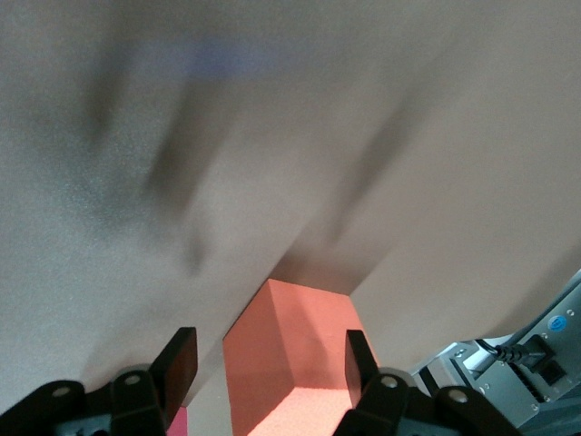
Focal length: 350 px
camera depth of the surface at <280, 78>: 127 mm.
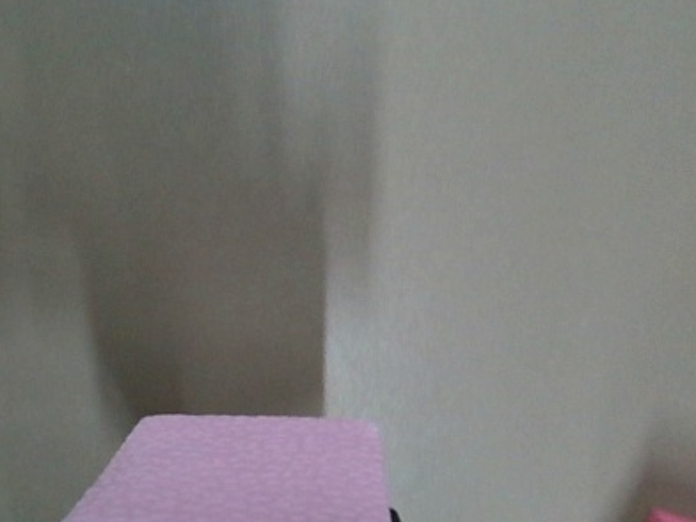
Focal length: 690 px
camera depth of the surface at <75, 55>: 197 mm.
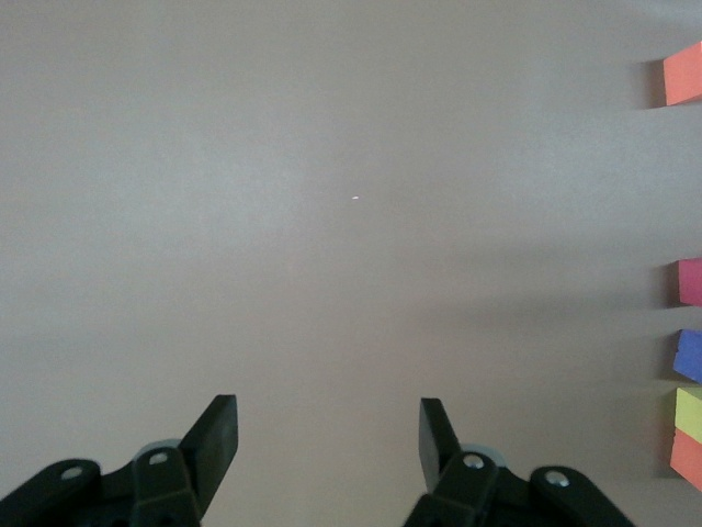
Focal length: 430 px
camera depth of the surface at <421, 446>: 152 mm.
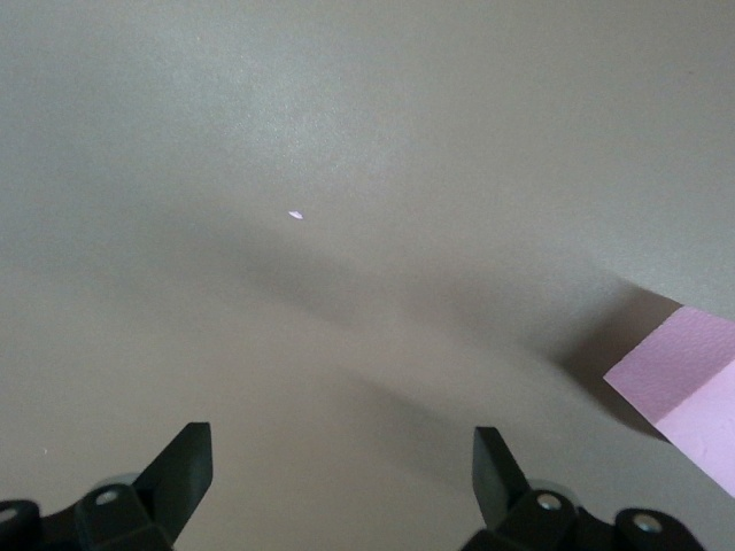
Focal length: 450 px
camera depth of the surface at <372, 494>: 283 mm.
